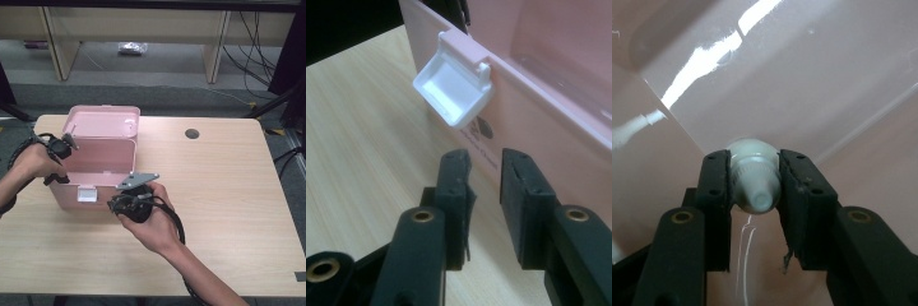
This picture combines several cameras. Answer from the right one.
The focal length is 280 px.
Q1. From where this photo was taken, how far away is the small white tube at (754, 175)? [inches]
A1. 3.6 inches

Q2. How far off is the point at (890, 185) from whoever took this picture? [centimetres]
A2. 19.7 centimetres

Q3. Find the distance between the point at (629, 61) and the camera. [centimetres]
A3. 16.8 centimetres

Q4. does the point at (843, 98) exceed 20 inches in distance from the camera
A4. no

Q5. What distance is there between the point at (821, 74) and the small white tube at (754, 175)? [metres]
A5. 0.116 metres

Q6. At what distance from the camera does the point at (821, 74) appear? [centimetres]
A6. 18.4 centimetres

